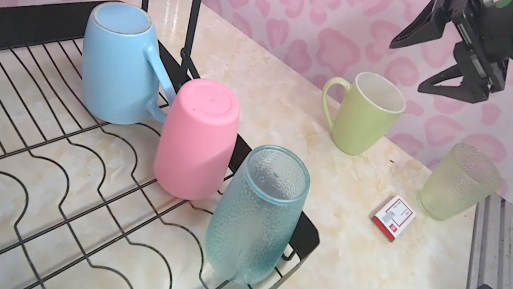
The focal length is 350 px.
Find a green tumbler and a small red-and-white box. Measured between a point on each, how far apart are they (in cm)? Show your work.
Green tumbler: at (457, 182), depth ~ 48.6 cm
Small red-and-white box: at (392, 217), depth ~ 48.9 cm
Gap across the image ~ 10.1 cm
Depth gap = 48.9 - 48.6 = 0.3 cm
Straight-line distance = sqrt(gap across the image**2 + depth gap**2) = sqrt(10.1**2 + 0.3**2) = 10.1 cm
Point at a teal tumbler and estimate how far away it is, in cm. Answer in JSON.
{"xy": [257, 213], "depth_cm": 27.9}
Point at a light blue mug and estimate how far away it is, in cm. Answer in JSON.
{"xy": [117, 68], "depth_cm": 35.5}
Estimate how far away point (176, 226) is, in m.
0.354
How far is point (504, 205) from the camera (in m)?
0.626
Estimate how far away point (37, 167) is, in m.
0.341
